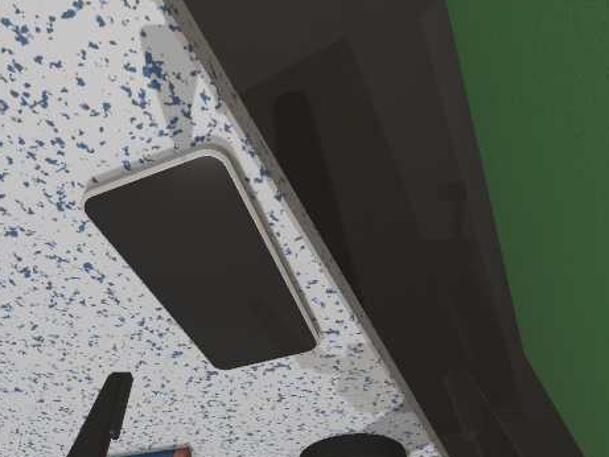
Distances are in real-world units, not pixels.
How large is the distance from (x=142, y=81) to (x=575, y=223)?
0.703 metres

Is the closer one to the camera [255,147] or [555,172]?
[255,147]

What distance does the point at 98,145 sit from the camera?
0.154 meters

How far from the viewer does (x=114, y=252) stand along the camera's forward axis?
190 millimetres

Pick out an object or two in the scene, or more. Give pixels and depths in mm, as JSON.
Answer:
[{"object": "phone", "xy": [205, 255], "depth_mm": 185}]

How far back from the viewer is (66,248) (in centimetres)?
18.5

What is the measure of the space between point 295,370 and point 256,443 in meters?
0.109

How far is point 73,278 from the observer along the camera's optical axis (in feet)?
0.649

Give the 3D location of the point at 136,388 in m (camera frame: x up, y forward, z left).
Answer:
(-0.109, 0.268, 0.114)

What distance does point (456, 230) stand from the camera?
1178mm

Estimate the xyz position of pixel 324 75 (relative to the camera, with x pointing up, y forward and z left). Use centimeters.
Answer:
(31.8, 86.4, -3.8)

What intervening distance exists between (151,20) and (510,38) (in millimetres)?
621

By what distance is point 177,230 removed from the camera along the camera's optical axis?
6.87 inches

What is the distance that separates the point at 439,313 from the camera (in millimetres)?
1409

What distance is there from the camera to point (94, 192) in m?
0.159

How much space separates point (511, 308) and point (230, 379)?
136.4cm

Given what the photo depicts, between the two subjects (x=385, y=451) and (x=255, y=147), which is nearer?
(x=255, y=147)
